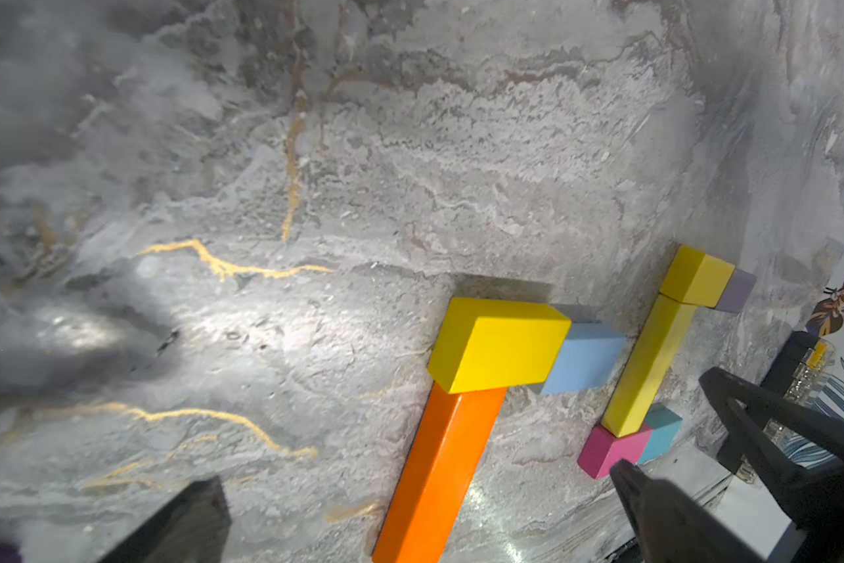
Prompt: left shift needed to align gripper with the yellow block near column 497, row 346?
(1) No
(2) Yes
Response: 1

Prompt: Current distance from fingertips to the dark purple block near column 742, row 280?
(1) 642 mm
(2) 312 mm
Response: 2

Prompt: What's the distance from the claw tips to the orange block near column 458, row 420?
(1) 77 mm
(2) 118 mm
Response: 1

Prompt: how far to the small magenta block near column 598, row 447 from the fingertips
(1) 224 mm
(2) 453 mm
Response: 1

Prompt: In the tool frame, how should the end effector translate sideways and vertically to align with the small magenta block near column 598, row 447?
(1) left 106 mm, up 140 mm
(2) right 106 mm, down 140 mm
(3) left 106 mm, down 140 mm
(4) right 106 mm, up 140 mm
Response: 2

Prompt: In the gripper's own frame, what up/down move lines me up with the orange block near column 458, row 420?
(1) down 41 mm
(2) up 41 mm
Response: 1

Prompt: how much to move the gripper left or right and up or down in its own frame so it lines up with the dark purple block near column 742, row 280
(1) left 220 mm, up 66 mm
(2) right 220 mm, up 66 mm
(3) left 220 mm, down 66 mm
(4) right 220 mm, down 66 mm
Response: 4

